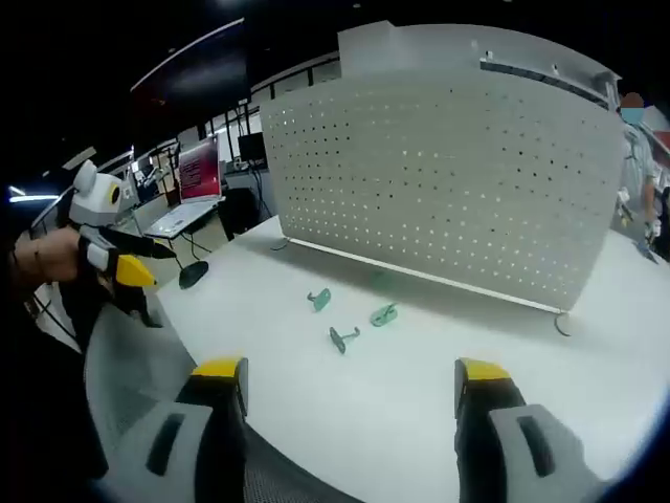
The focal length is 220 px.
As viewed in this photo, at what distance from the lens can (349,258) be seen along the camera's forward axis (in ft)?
1.64

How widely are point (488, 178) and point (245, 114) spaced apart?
5.79 m

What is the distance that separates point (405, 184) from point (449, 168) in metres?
0.08

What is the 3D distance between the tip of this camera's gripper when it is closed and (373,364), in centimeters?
17.1

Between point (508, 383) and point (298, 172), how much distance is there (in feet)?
1.60

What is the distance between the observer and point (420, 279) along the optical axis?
1.358 ft

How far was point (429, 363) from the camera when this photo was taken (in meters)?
0.26

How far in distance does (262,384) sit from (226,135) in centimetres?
582.1

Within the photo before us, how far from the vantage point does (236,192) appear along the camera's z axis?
2.42 metres

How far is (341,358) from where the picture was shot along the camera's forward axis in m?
0.28

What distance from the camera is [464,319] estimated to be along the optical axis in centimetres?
31.6

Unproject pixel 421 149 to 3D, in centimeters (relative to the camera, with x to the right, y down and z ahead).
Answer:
(11.1, -16.5, 29.7)

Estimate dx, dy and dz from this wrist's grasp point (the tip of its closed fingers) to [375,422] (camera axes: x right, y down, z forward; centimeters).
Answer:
(1.9, 13.4, 7.4)

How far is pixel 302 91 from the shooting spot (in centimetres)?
33.8

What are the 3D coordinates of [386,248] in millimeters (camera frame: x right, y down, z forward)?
(75, -17, 432)

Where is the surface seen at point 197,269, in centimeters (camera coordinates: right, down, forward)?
(-40.1, 3.2, 48.9)

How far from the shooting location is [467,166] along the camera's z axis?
0.27 metres

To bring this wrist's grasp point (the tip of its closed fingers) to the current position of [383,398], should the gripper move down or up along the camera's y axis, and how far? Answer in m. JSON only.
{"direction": "down", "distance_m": 0.116}

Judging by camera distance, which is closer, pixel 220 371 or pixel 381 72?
pixel 220 371

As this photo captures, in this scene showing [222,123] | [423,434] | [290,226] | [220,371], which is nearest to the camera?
[220,371]

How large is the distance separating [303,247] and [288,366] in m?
0.33

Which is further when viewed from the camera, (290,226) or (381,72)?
(290,226)

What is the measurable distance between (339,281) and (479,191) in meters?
0.30

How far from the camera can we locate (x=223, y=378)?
0.247 ft

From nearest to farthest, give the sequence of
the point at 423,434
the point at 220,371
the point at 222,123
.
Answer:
the point at 220,371 < the point at 423,434 < the point at 222,123

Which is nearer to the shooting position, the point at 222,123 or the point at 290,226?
the point at 290,226

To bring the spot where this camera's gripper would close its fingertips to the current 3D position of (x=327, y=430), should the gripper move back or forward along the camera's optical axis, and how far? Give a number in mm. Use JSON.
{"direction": "forward", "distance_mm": 70}
